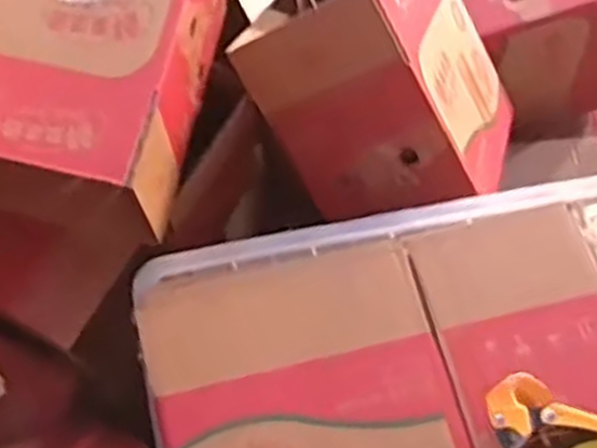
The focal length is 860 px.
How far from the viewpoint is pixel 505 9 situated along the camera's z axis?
44.73 inches

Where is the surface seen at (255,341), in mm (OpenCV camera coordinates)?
(-41, 109, 788)

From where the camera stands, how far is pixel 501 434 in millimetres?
689

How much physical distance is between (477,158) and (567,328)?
0.225 m

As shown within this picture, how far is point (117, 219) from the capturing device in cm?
83.9

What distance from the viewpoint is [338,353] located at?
30.82 inches

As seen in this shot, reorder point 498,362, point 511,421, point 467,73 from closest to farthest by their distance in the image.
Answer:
1. point 511,421
2. point 498,362
3. point 467,73

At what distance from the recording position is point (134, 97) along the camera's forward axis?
0.714 meters

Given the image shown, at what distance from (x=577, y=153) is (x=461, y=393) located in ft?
1.926

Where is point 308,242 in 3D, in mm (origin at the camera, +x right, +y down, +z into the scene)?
(9, 19, 860)

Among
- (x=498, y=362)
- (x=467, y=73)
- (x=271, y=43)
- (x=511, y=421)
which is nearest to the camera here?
(x=511, y=421)

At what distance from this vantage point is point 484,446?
738mm

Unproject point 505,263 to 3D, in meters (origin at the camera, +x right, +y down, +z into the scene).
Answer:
(0.193, 0.038, 0.816)

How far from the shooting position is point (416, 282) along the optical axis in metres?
0.795

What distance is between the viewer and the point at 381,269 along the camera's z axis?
2.638 ft

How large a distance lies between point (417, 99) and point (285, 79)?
0.444 feet

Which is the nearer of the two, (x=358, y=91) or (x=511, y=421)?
(x=511, y=421)

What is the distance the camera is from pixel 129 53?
2.378 ft

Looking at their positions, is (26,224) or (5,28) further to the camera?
(26,224)

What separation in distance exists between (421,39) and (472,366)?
33.2 centimetres

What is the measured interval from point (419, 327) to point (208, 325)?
19.3 cm

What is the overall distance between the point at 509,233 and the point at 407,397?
0.632ft

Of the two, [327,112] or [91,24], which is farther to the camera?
[327,112]
